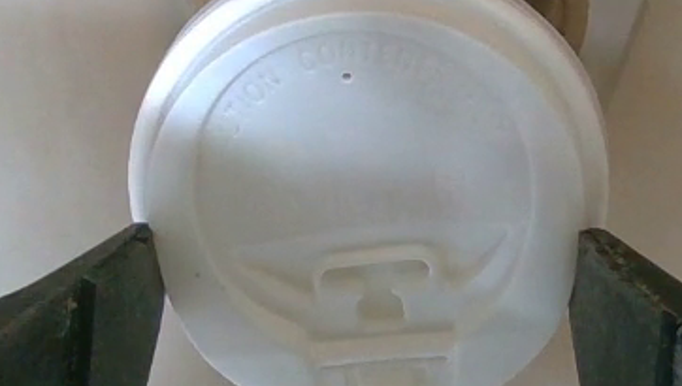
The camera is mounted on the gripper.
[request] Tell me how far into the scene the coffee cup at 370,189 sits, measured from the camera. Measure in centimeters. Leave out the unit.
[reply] 13.5
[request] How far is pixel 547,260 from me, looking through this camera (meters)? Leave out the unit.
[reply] 0.139
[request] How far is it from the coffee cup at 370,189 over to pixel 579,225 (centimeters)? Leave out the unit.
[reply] 3.6
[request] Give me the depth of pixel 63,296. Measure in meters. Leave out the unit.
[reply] 0.110
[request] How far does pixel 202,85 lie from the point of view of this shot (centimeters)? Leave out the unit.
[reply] 12.8
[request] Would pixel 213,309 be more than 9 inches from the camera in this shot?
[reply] Nope.
